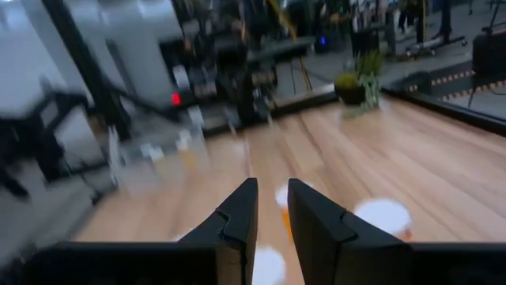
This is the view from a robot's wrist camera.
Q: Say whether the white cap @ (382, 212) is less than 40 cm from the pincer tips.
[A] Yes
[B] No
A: [A]
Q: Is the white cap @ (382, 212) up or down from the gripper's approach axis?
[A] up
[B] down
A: [B]
